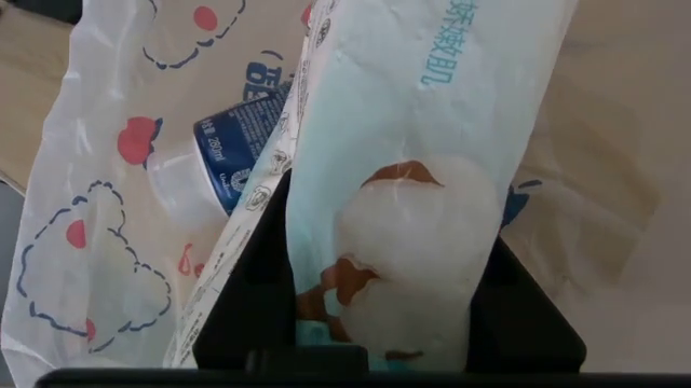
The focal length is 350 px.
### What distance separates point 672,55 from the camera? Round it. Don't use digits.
Twenty centimetres

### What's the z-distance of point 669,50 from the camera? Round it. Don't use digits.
Twenty centimetres

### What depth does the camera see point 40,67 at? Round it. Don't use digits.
Forty centimetres

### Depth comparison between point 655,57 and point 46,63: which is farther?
Point 46,63

